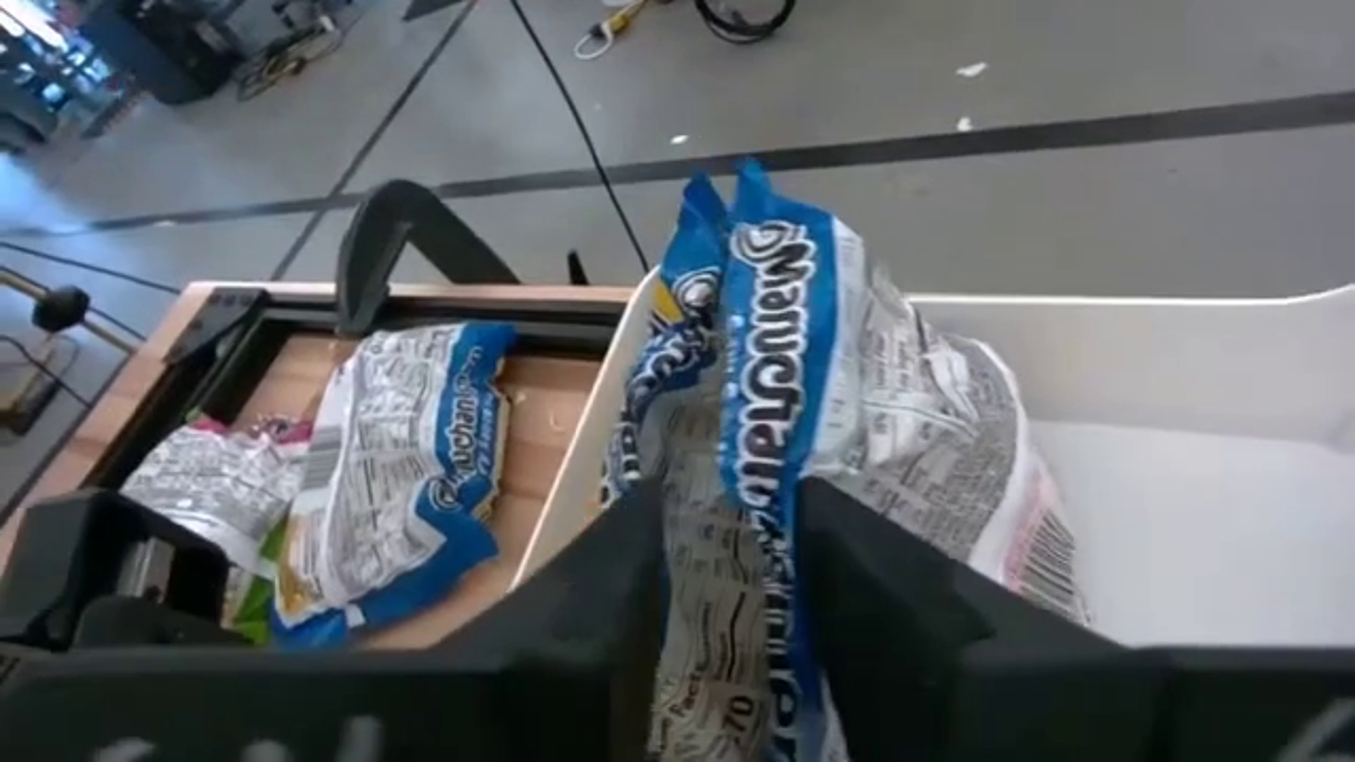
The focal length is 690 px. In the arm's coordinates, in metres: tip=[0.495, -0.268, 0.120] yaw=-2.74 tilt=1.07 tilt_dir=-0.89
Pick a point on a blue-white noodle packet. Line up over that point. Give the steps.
Blue-white noodle packet: pixel (816, 382)
Where the gripper would land: (737, 500)
Error right in the image ≈ 0.016 m
Error up in the image ≈ 0.016 m
Image right, in the arm's axes = (cos(yaw), sin(yaw)) = (cos(-2.74), sin(-2.74)) = (-0.920, -0.391)
Image up, in the arm's axes = (-sin(yaw), cos(yaw)) = (0.391, -0.920)
Move = error right * image right + error up * image up = 0.016 * (-0.920, -0.391) + 0.016 * (0.391, -0.920) = (-0.008, -0.021) m
New position = tip + move = (0.495, -0.268) + (-0.008, -0.021) = (0.487, -0.289) m
Distance to move = sqrt((-0.008)^2 + (-0.021)^2) = 0.022 m
Lined up before the move (within 0.02 m)? 0.022 >= 0.02, so no
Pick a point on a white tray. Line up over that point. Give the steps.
White tray: pixel (1186, 458)
Where the gripper would land: (737, 500)
Error right in the image ≈ 0.089 m
Error up in the image ≈ 0.045 m
Image right, in the arm's axes = (cos(yaw), sin(yaw)) = (cos(-2.74), sin(-2.74)) = (-0.920, -0.391)
Image up, in the arm's axes = (-sin(yaw), cos(yaw)) = (0.391, -0.920)
Move = error right * image right + error up * image up = 0.089 * (-0.920, -0.391) + 0.045 * (0.391, -0.920) = (-0.064, -0.076) m
New position = tip + move = (0.495, -0.268) + (-0.064, -0.076) = (0.431, -0.344) m
Distance to move = sqrt((-0.064)^2 + (-0.076)^2) = 0.099 m
Lined up before the move (within 0.02 m)? 0.099 >= 0.02, so no
